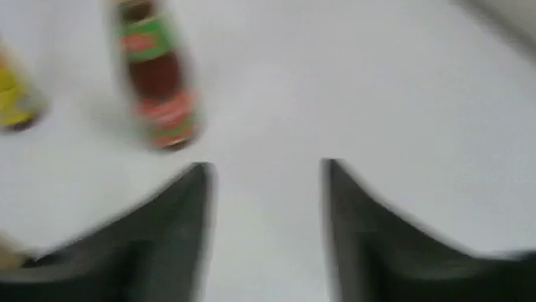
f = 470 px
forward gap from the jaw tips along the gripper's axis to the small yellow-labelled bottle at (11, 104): 17.5 centimeters
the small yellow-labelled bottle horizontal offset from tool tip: Left: 22.2 centimeters
